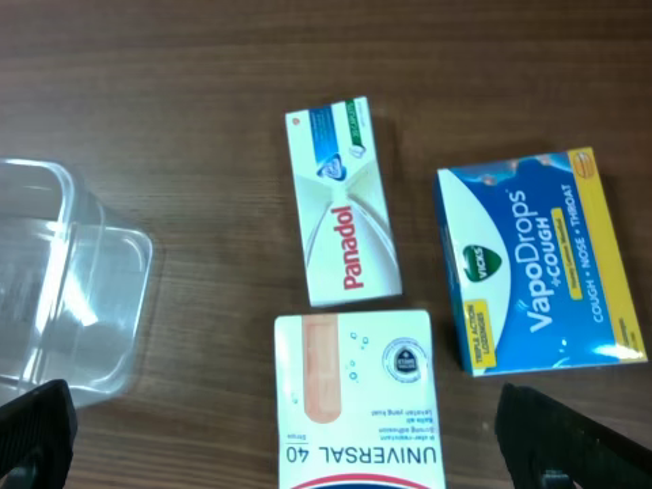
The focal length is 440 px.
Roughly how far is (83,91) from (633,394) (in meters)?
0.408

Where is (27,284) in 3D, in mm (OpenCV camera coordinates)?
(-208, 28, 293)

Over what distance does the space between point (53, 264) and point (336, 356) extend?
8.33 inches

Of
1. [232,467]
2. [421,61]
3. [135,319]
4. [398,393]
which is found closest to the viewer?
[398,393]

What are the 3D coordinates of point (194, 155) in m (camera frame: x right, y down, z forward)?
(-0.092, -0.062, 0.302)

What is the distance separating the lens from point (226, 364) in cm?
26.6

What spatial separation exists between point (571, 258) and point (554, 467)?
0.571 ft

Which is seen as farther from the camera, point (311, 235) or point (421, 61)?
point (421, 61)

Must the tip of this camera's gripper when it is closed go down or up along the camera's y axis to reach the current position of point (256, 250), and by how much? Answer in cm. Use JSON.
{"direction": "up", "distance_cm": 3.1}

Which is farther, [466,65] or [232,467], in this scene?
[466,65]

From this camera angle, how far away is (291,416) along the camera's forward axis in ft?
0.720

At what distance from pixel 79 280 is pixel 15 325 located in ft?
0.178

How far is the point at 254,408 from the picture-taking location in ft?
0.848

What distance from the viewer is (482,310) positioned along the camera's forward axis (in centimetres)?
23.1

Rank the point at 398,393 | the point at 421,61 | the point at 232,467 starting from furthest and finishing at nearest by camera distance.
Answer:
the point at 421,61 > the point at 232,467 > the point at 398,393

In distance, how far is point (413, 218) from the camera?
10.84 inches

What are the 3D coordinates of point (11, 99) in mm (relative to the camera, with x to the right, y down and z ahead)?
(-250, -115, 331)

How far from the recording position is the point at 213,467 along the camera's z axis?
253 millimetres

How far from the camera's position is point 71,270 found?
29.2 cm

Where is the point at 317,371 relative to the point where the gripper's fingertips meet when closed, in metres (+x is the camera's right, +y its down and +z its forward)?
(0.002, 0.030, 0.129)

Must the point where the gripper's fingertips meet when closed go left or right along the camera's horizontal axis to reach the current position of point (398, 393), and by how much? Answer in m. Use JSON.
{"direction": "right", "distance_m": 0.041}

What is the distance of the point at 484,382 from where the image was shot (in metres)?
0.249

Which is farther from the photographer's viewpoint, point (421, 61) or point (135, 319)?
point (421, 61)

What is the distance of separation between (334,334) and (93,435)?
0.560 ft

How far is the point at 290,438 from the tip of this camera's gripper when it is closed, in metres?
0.137

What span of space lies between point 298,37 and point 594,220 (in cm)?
22.4

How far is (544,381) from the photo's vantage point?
0.246 m
